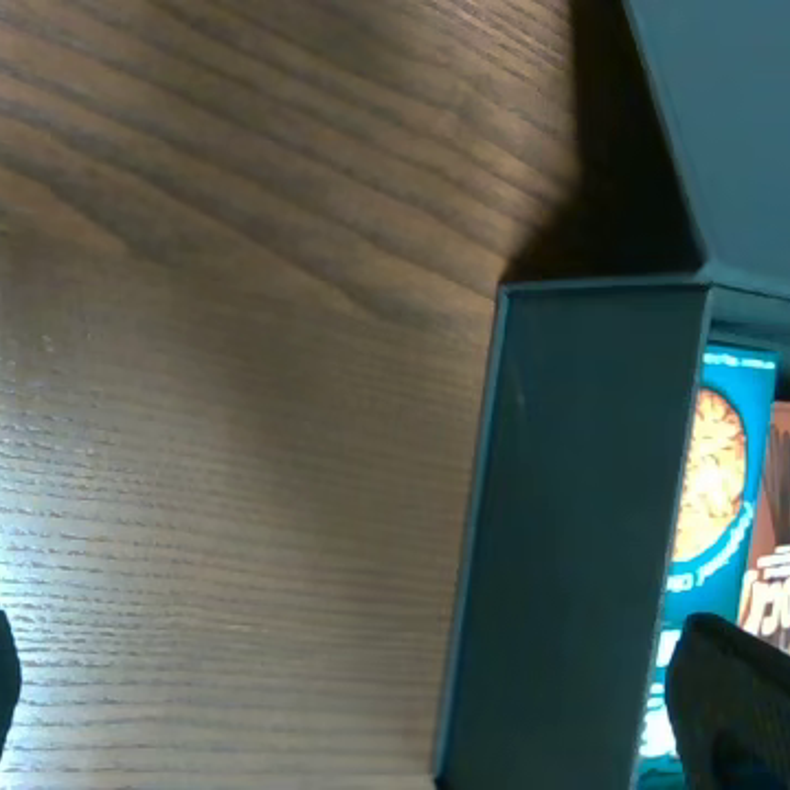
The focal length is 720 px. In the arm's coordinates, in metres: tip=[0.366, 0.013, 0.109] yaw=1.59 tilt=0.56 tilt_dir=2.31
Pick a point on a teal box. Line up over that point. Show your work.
Teal box: pixel (718, 497)
Where the gripper would land: (152, 475)
Error right in the picture ≈ 0.177 m
Error up in the picture ≈ -0.011 m
Picture right, in the arm's axes = (cos(yaw), sin(yaw)) = (cos(1.59), sin(1.59)) = (-0.019, 1.000)
Picture up, in the arm's axes = (-sin(yaw), cos(yaw)) = (-1.000, -0.019)
Move = error right × picture right + error up × picture up = 0.177 × (-0.019, 1.000) + (-0.011) × (-1.000, -0.019) = (0.008, 0.177) m
Target = tip + move = (0.366, 0.013) + (0.008, 0.177) = (0.374, 0.190) m
Length of the move = √(0.008² + 0.177²) = 0.177 m
Lined up already (within 0.02 m)? 0.177 ≥ 0.02, so no
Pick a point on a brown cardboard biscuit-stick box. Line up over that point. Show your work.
Brown cardboard biscuit-stick box: pixel (782, 584)
Where the gripper would land: (152, 475)
Error right in the picture ≈ 0.239 m
Error up in the picture ≈ -0.056 m
Picture right, in the arm's axes = (cos(yaw), sin(yaw)) = (cos(1.59), sin(1.59)) = (-0.019, 1.000)
Picture up, in the arm's axes = (-sin(yaw), cos(yaw)) = (-1.000, -0.019)
Move = error right × picture right + error up × picture up = 0.239 × (-0.019, 1.000) + (-0.056) × (-1.000, -0.019) = (0.051, 0.240) m
Target = tip + move = (0.366, 0.013) + (0.051, 0.240) = (0.417, 0.253) m
Length of the move = √(0.051² + 0.240²) = 0.245 m
Lined up already (within 0.02 m)? 0.245 ≥ 0.02, so no
